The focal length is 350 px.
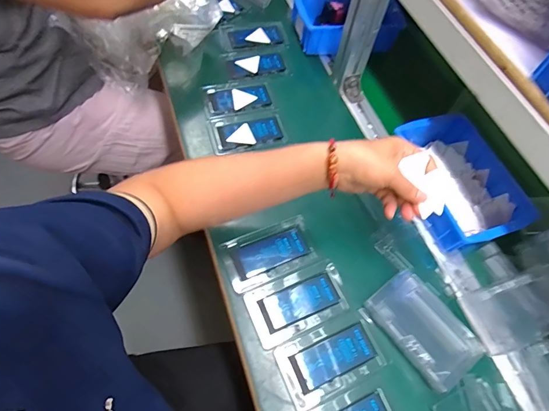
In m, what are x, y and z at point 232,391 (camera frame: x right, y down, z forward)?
(-0.067, 0.294, 0.553)

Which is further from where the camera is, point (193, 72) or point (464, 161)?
point (193, 72)

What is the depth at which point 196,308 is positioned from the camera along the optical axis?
4.383 feet

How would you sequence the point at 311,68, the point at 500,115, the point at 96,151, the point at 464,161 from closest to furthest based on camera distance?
the point at 500,115 → the point at 464,161 → the point at 311,68 → the point at 96,151

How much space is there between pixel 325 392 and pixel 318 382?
0.043 feet

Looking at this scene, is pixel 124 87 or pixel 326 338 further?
pixel 124 87

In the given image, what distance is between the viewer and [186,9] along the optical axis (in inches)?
23.96

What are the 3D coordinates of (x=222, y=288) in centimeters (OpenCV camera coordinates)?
(-6.6, 10.7, 45.1)

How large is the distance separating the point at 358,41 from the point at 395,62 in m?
0.382

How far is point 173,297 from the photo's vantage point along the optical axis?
1315 millimetres

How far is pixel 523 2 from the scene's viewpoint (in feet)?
1.170

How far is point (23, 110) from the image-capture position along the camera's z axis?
662 millimetres

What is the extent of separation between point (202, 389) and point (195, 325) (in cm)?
82.7

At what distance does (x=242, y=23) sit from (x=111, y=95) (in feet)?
1.006

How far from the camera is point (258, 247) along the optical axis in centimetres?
48.2

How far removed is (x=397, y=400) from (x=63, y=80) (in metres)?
0.774

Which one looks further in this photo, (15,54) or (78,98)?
(78,98)

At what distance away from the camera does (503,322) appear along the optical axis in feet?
1.451

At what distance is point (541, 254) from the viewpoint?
462 millimetres

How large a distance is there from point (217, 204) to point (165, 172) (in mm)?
69

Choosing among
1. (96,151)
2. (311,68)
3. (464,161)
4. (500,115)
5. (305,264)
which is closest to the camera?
(500,115)

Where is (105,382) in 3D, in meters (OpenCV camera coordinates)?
(-0.112, 0.118, 0.235)

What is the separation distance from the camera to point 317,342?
0.426m
